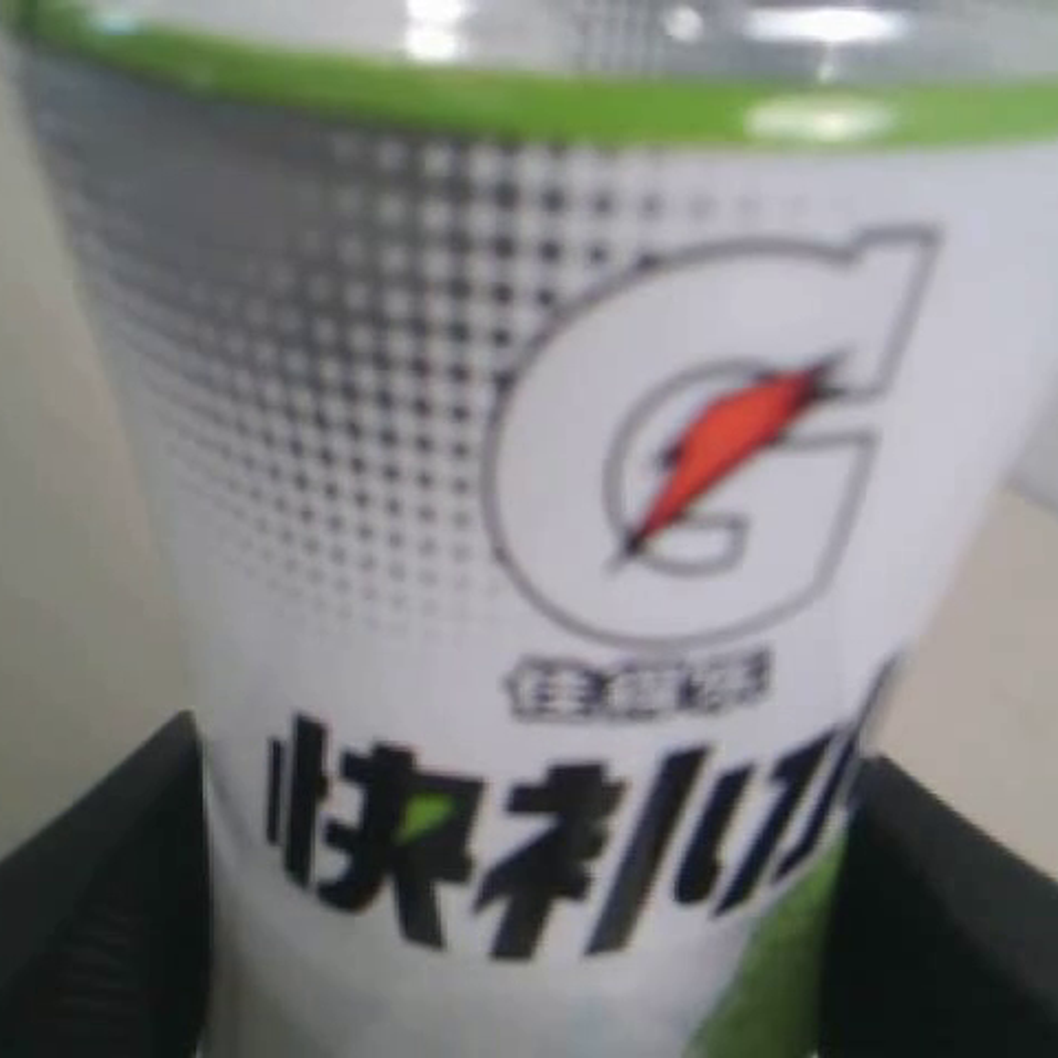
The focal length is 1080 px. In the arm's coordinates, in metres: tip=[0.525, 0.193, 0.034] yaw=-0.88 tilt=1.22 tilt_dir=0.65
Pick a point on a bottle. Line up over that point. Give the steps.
Bottle: at (587, 358)
Spot straight below the gripper: below the picture
Error right in the picture ≈ -0.007 m
Error up in the picture ≈ -0.021 m (measured in the arm's xy plane; from this camera angle, the point appears above the landing spot)
Picture right, in the arm's axes = (cos(yaw), sin(yaw)) = (cos(-0.88), sin(-0.88)) = (0.637, -0.771)
Picture up, in the arm's axes = (-sin(yaw), cos(yaw)) = (0.771, 0.637)
Move = error right * picture right + error up * picture up = -0.007 * (0.637, -0.771) + (-0.021) * (0.771, 0.637) = (-0.021, -0.008) m
Target = tip + move = (0.525, 0.193) + (-0.021, -0.008) = (0.504, 0.185) m
Length of the move = sqrt((-0.021)^2 + (-0.008)^2) = 0.022 m
Lined up before the move (within 0.02 m)? 0.022 >= 0.02, so no
